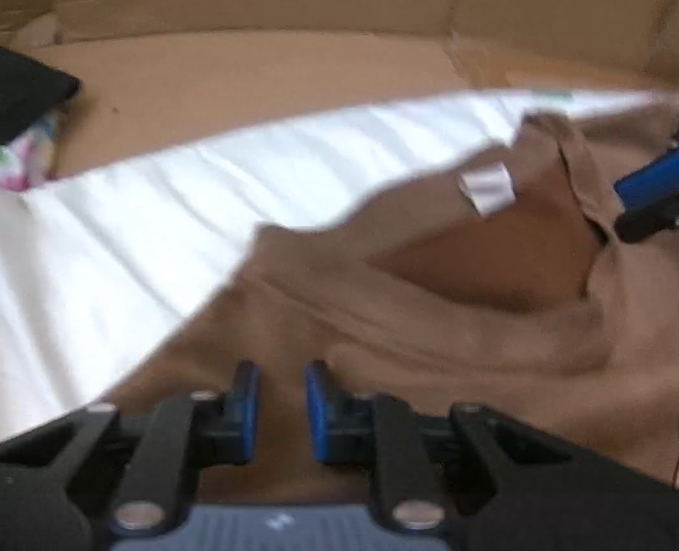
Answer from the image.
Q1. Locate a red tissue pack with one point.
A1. I don't see any red tissue pack in this image.

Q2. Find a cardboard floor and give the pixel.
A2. (285,85)

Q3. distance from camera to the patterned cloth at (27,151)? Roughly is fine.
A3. 20 cm

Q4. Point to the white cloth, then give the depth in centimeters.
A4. (156,221), 18 cm

